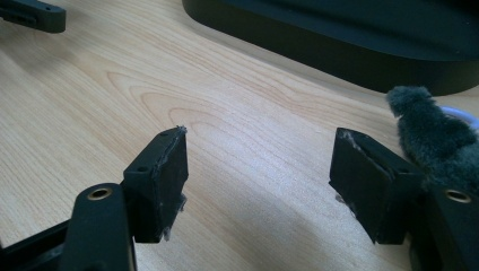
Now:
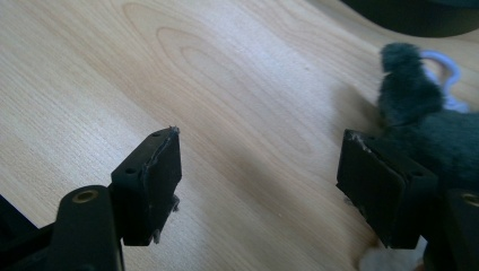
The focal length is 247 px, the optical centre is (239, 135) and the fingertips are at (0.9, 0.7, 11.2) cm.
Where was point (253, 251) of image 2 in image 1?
out of view
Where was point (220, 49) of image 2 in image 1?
[229, 121]
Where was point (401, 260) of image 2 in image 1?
out of view
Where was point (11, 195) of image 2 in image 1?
out of view
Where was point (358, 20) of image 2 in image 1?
[357, 89]
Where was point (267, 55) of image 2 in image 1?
[275, 123]
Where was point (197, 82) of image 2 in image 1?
[205, 151]
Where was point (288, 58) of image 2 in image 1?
[297, 124]
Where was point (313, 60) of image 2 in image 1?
[321, 124]
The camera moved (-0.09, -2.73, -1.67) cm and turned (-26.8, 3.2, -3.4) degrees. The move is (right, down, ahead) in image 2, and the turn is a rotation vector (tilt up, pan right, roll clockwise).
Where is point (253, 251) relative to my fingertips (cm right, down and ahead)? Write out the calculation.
Same point in image 1: out of view, so can't triangulate
Depth ≈ 14.1 cm
Right of the camera = (x − centre x) × depth / focal length = (253 − 239) × 14.1 / 247 = 0.8 cm
Down from the camera = (y − centre y) × depth / focal length = (251 − 135) × 14.1 / 247 = 6.6 cm
From the fingertips = (right, down, depth) − fingertips = (0.8, 6.6, 14.1) − (0.9, 0.7, 11.2) = (-0.1, 5.9, 2.9) cm
Between the fingers? no
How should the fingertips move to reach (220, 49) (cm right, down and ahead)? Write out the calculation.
Same point in image 1: (229, 121)
Lens distortion: small
Corrected for the turn = (229, 121) rotated by (26.8, -3.2, 3.4) degrees = (217, -9)
Parallax in y = -9 − 49 = -58 px
Pixels from centre = -9 − 135 = -144 px
Depth = (focal length × move down − pixels from centre × move ahead) / parallax = (247 × (-2.73) − (-144) × (-1.67)) / (-58) = (-674.31 − 240.48) / (-58) = -914.79 / (-58) = 15.8 cm
Right of the camera = (x − centre x) × depth / focal length = (220 − 239) × 15.8 / 247 = -1.2 cm
Down from the camera = (y − centre y) × depth / focal length = (49 − 135) × 15.8 / 247 = -5.5 cm
From the fingertips = (right, down, depth) − fingertips = (-1.2, -5.5, 15.8) − (0.9, 0.7, 11.2) = (-2.1, -6.2, 4.6) cm
Between the fingers? no
